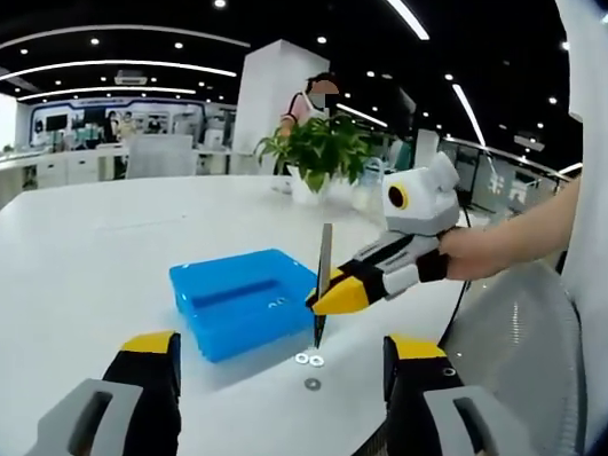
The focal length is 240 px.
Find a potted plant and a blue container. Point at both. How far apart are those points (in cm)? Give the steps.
Potted plant: at (323, 150), depth ≈ 74.0 cm
Blue container: at (242, 301), depth ≈ 30.8 cm
Gap in the image plane ≈ 37.5 cm
Depth gap = 74.0 − 30.8 = 43.2 cm
Distance = √(gap in the image plane² + depth gap²) = √(37.5² + 43.2²) = 57.2 cm
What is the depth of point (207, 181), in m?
1.030
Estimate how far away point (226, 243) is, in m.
0.481
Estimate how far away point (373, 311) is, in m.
0.325
